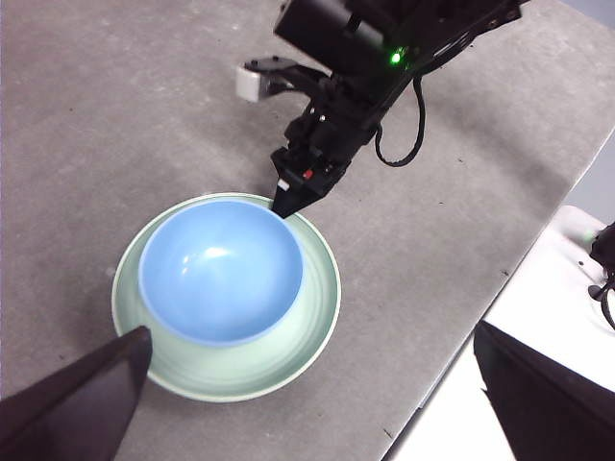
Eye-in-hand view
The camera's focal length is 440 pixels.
Is the separation between the plate near (317, 306) and the camera under 20 cm?
no
Say the depth of the point at (235, 170). In centimetres, please.
about 49.7 cm
Could you estimate how far the point at (445, 240) is from the camera? In centimetres, please.
about 48.4 cm
For this image, is the camera closer to the point at (35, 227) or not, when compared with the point at (224, 382)?
no
Say the depth of the point at (88, 236). In centimetres, please.
about 42.7 cm
How much distance lies between the point at (35, 227) and the plate near (317, 306), point to point? In centimetres, please.
about 28.4 cm
What distance is the point at (48, 356) from the camera at? In centimetres, please.
about 36.4 cm
depth of the point at (276, 254)
In centimetres, please.
about 41.4 cm
